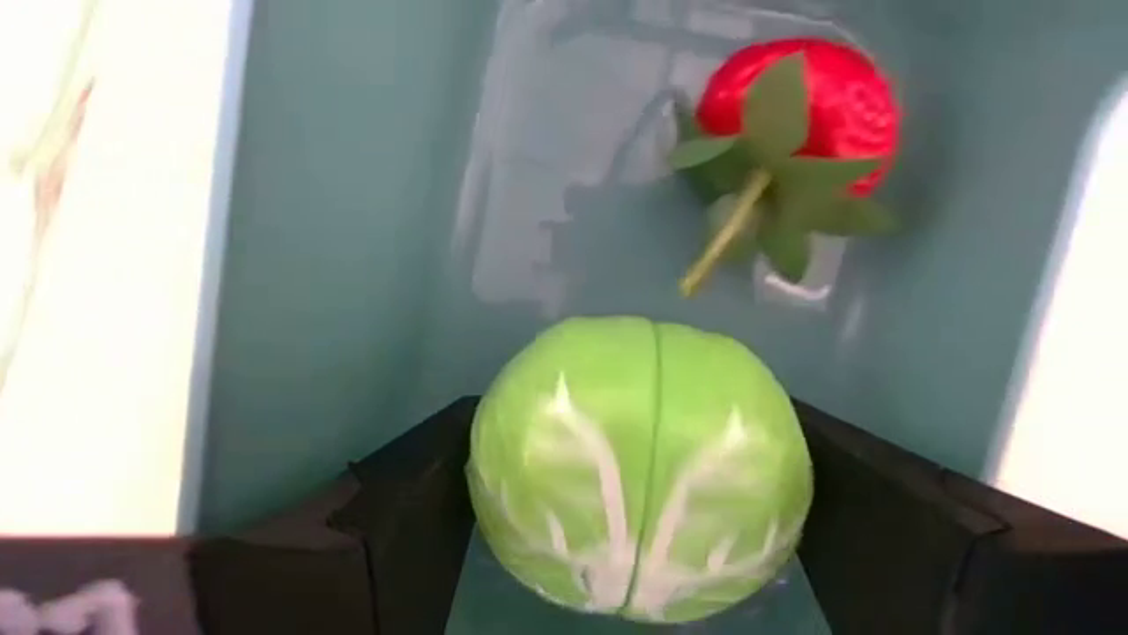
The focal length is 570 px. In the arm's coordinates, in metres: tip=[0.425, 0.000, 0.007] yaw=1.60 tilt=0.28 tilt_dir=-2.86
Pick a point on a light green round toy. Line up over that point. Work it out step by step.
Light green round toy: pixel (638, 463)
Where the gripper would land: (621, 417)
Gap right in the image ≈ 0.001 m
Gap up in the image ≈ 0.003 m
Image right, in the arm's axes = (cos(yaw), sin(yaw)) = (cos(1.60), sin(1.60)) = (-0.029, 1.000)
Image up, in the arm's axes = (-sin(yaw), cos(yaw)) = (-1.000, -0.029)
Move = gap right · image right + gap up · image up = 0.001 · (-0.029, 1.000) + 0.003 · (-1.000, -0.029) = (-0.003, 0.001) m
Goal = tip + move = (0.425, 0.000) + (-0.003, 0.001) = (0.422, 0.001) m
Distance to move = √((-0.003)² + 0.001²) = 0.003 m
Lined up to begin with (within 0.02 m)? 0.003 < 0.02, so yes
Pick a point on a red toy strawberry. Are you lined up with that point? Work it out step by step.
Red toy strawberry: pixel (802, 108)
Where the gripper would land: (621, 417)
Gap right in the image ≈ 0.031 m
Gap up in the image ≈ 0.056 m
Image right, in the arm's axes = (cos(yaw), sin(yaw)) = (cos(1.60), sin(1.60)) = (-0.029, 1.000)
Image up, in the arm's axes = (-sin(yaw), cos(yaw)) = (-1.000, -0.029)
Move = gap right · image right + gap up · image up = 0.031 · (-0.029, 1.000) + 0.056 · (-1.000, -0.029) = (-0.057, 0.029) m
Goal = tip + move = (0.425, 0.000) + (-0.057, 0.029) = (0.368, 0.029) m
Distance to move = √((-0.057)² + 0.029²) = 0.064 m
Lined up (within 0.02 m)? 0.064 ≥ 0.02, so no
